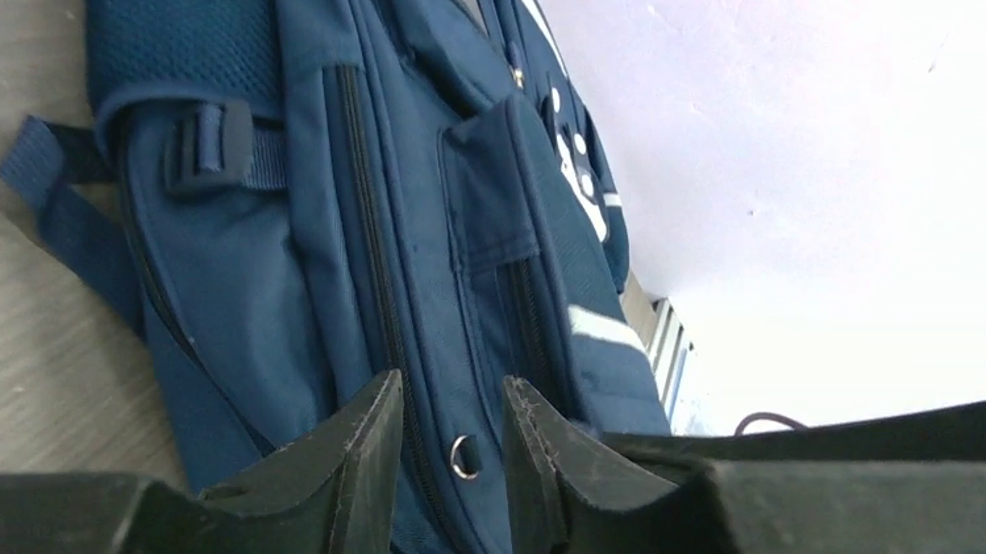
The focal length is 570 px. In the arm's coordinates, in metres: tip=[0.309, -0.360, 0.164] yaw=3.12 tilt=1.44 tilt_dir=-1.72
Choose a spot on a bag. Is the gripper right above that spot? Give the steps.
Bag: pixel (349, 154)
Going straight down, the gripper lands at: (206, 478)
Error right in the image ~ -0.024 m (measured in the arm's xy plane; from this camera angle, the point appears right of the landing spot)
Error up in the image ~ 0.083 m
Image right, in the arm's axes = (cos(yaw), sin(yaw)) = (cos(3.12), sin(3.12)) = (-1.000, 0.022)
Image up, in the arm's axes = (-sin(yaw), cos(yaw)) = (-0.022, -1.000)
Move = error right * image right + error up * image up = -0.024 * (-1.000, 0.022) + 0.083 * (-0.022, -1.000) = (0.022, -0.084) m
Goal = tip + move = (0.309, -0.360) + (0.022, -0.084) = (0.331, -0.444) m
Distance to move = sqrt(0.022**2 + (-0.084)**2) = 0.087 m
Lined up (within 0.02 m)? 0.087 >= 0.02, so no
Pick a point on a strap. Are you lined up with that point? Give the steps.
Strap: pixel (54, 161)
Going straight down, the gripper lands at: (206, 478)
Error right in the image ~ -0.092 m
Error up in the image ~ 0.101 m
Image right, in the arm's axes = (cos(yaw), sin(yaw)) = (cos(3.12), sin(3.12)) = (-1.000, 0.022)
Image up, in the arm's axes = (-sin(yaw), cos(yaw)) = (-0.022, -1.000)
Move = error right * image right + error up * image up = -0.092 * (-1.000, 0.022) + 0.101 * (-0.022, -1.000) = (0.090, -0.103) m
Goal = tip + move = (0.309, -0.360) + (0.090, -0.103) = (0.399, -0.463) m
Distance to move = sqrt(0.090**2 + (-0.103)**2) = 0.137 m
Lined up (within 0.02 m)? 0.137 >= 0.02, so no
